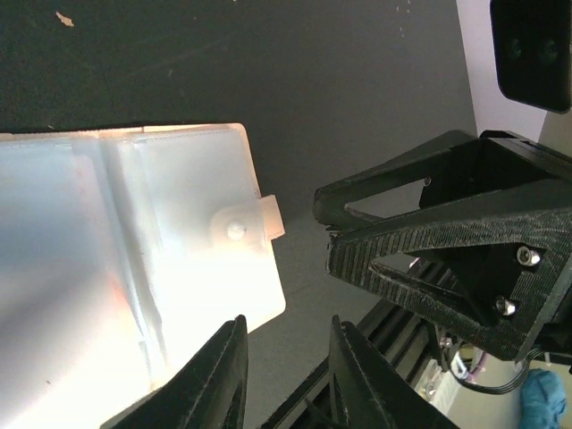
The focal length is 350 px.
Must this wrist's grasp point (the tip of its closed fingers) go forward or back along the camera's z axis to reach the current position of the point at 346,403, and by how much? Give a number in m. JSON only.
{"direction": "back", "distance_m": 0.041}

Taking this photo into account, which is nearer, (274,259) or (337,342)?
(337,342)

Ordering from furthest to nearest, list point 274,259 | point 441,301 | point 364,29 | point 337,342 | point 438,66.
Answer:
point 438,66 → point 364,29 → point 274,259 → point 441,301 → point 337,342

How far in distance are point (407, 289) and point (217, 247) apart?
0.282ft

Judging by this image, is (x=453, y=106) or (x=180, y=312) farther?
(x=453, y=106)

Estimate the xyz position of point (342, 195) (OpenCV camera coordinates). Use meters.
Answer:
(0.025, -0.010, 0.159)

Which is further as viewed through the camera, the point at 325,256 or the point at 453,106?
the point at 453,106

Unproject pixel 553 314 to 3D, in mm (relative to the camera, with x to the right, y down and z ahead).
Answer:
(90, 33, 116)

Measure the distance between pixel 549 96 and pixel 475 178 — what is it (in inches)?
1.78

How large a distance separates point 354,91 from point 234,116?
5.29 inches

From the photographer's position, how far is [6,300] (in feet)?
0.338

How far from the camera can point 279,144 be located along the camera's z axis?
0.209 metres

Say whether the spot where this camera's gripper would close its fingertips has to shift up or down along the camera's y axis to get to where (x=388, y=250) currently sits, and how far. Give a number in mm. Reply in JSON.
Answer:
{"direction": "up", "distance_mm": 22}

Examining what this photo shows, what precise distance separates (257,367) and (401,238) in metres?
0.070

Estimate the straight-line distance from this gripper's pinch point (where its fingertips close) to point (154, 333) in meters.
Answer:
0.070

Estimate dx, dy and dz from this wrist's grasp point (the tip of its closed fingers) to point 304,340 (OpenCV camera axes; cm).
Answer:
(1.0, 4.2, 11.8)

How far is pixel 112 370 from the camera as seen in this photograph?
0.414 feet

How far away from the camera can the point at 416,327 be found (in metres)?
0.336

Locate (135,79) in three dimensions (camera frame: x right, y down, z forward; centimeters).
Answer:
(-6.3, -5.7, 14.6)

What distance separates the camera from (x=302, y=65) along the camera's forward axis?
0.761ft

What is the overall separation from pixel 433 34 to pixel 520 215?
0.427m

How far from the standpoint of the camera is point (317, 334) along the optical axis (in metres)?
0.081

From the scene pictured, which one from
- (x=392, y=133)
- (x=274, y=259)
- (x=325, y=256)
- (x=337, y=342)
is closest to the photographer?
(x=337, y=342)

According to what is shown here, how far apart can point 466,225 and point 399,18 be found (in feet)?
1.092

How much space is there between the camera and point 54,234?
11.4cm

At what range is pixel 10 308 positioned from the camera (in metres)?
0.104

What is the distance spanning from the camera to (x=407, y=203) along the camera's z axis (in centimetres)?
34.2
